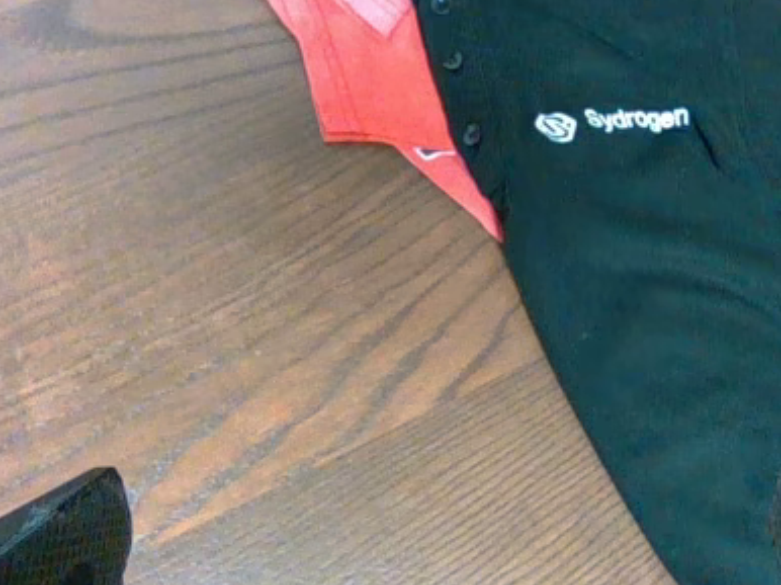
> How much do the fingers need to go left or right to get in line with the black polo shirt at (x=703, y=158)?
Estimate: 13.9 centimeters to the right.
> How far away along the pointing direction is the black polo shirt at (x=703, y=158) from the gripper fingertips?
Something like 28.0 centimeters.
